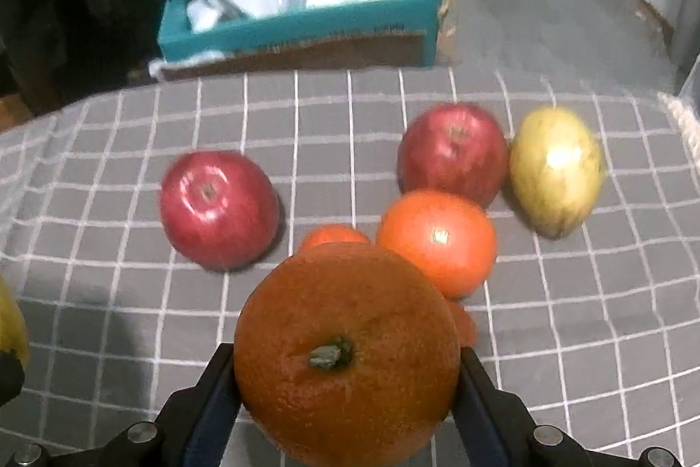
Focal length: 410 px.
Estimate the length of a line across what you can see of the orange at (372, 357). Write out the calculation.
True span ≈ 5.4 cm
Opposite edges: (233, 357), (459, 357)
Span in pixels = 459 - 233 = 226 px
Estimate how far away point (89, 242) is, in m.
0.258
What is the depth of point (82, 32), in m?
0.522
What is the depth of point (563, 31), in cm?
95.9
